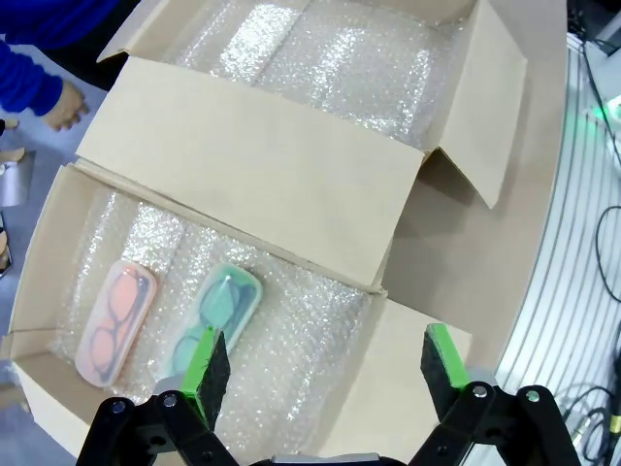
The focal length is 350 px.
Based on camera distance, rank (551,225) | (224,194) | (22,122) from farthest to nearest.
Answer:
(22,122), (551,225), (224,194)

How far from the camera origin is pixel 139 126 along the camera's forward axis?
0.324m

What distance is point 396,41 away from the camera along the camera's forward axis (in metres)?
0.415

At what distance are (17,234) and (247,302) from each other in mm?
1594

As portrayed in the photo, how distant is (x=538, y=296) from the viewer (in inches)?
19.95

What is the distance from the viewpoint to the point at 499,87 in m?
0.341

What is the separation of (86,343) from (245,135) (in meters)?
0.324

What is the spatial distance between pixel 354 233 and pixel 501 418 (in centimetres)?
21.8

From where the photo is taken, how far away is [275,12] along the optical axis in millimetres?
417

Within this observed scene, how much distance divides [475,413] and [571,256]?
61.0 cm

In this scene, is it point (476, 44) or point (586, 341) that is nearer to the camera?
point (476, 44)

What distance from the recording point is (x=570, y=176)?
1.785 ft

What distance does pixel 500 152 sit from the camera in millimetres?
346

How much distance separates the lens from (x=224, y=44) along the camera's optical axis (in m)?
0.417

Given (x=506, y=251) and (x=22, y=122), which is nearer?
(x=506, y=251)

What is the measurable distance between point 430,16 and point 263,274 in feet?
1.349

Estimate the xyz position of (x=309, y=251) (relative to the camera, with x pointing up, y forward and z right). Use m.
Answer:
(-0.011, 0.295, -0.001)

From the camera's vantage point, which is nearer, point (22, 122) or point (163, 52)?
point (163, 52)

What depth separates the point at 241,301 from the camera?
37.4cm

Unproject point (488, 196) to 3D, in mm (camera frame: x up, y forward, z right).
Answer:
(44, 337, 188)

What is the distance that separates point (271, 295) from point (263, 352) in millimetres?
65

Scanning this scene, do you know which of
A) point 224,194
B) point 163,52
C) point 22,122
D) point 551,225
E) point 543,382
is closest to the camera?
point 224,194

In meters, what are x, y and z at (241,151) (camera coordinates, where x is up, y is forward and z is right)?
(0.079, 0.313, -0.063)
